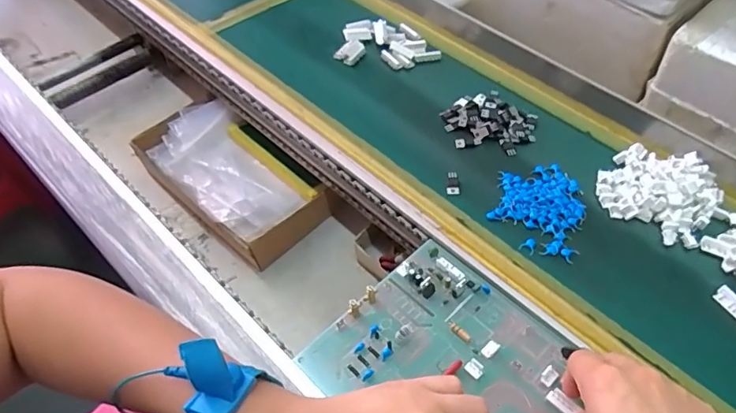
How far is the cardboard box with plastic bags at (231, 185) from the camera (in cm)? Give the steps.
Edges: (161, 121), (303, 239)
Real size ≈ 20.6 cm
Size in the image = sqrt((303 - 161)^2 + (239 - 121)^2) = 185 px
Focal length ≈ 510 px
Depth = focal length * real size / size in the image = 510 * 20.6 / 185 = 56.8 cm
